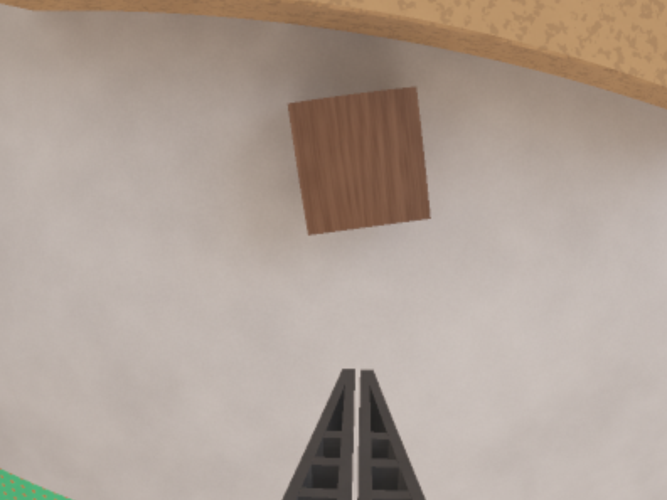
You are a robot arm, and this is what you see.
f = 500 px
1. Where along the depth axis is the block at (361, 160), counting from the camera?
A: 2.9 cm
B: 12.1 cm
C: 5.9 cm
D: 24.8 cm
B
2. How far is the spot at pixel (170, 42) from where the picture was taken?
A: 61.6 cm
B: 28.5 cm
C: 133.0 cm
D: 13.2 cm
D
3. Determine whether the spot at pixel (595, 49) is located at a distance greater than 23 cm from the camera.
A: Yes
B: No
B
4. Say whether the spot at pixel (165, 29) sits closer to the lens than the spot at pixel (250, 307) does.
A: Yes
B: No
A
